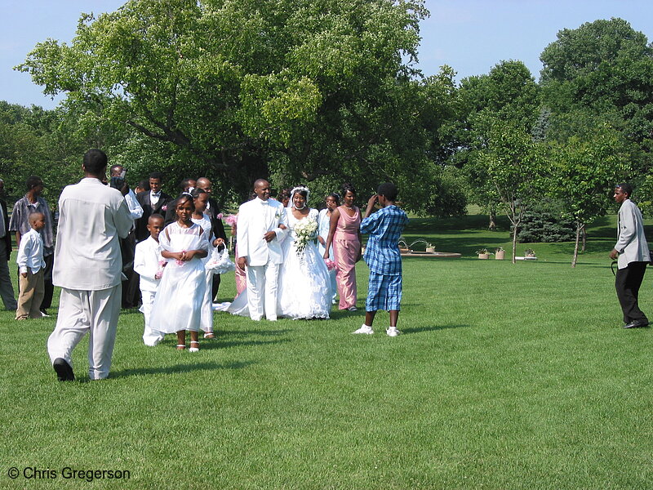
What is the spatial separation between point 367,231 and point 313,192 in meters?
49.3

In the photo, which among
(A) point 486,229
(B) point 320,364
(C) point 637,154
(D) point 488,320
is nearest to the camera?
(B) point 320,364

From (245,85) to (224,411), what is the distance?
26.7m

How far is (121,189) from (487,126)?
49.8 metres

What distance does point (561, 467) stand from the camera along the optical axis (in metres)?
5.33

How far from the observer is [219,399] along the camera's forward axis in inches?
283

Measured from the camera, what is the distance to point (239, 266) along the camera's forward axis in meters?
13.5

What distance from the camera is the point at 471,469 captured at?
208 inches

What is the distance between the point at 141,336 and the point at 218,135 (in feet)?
79.0

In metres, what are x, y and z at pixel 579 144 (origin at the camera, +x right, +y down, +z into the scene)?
(12.98, -5.14, 39.94)

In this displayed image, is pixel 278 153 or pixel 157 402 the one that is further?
pixel 278 153

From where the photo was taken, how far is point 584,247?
49719 millimetres

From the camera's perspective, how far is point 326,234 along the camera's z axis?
54.1 feet

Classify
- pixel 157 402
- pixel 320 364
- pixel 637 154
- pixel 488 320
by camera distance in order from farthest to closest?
pixel 637 154 → pixel 488 320 → pixel 320 364 → pixel 157 402

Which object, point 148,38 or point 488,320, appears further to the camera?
point 148,38

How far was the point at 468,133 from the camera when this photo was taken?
215 feet

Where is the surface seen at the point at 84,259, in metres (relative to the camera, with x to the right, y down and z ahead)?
(-2.39, 0.14, 7.67)

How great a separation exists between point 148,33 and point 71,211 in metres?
27.2

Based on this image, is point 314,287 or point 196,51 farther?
point 196,51

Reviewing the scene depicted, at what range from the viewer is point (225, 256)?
11188 millimetres

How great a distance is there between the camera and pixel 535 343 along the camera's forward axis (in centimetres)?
1060

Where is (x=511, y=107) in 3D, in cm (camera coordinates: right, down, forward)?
(1481, -1102, 6228)

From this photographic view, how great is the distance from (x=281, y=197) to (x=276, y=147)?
21.0 metres
